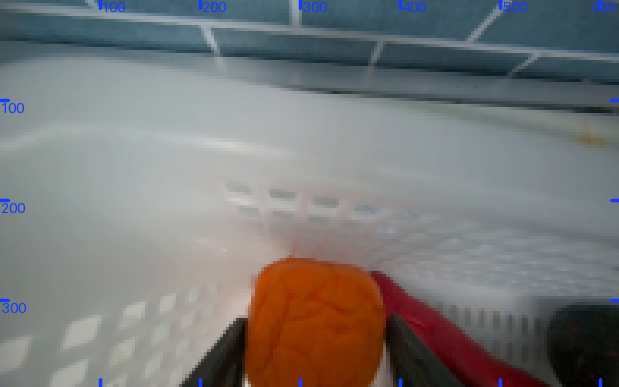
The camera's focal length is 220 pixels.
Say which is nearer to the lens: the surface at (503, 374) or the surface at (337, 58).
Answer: the surface at (503, 374)
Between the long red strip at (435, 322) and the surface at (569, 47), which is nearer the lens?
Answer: the long red strip at (435, 322)
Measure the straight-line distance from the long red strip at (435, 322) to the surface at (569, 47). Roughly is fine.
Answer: ~212 mm
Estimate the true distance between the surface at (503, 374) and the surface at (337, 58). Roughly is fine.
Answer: ~219 mm
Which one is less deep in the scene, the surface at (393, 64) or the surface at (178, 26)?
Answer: the surface at (178, 26)
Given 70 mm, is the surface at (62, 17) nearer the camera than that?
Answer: nope
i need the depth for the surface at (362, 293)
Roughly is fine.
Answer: ~77 mm
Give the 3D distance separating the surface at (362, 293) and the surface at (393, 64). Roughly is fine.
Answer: ~177 mm
